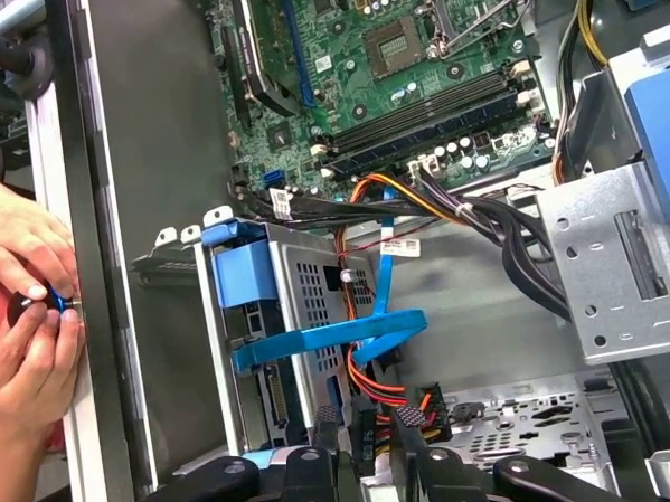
### Camera-to-spot at (644, 227) range?
A. 3 in B. 6 in C. 2 in
B

### What distance separates the cage @ (307, 306) from the camera?
A. 4 in B. 9 in C. 1 in D. 2 in
B

### Where along the depth axis is the spot at (282, 438), counting from the camera?
A. 4 in B. 8 in
B

### How far does the camera sit from the spot at (387, 77)?
A. 29 in B. 13 in
B

### Estimate how far from the lens the spot at (357, 32) is.
A. 14 in B. 7 in
A

### I'm wondering how far the cage @ (307, 306) is from the spot at (357, 32).
A. 16 in B. 9 in
B

### Which one is less deep in the scene, the spot at (650, 379) or the spot at (216, 410)?
A. the spot at (216, 410) B. the spot at (650, 379)
B

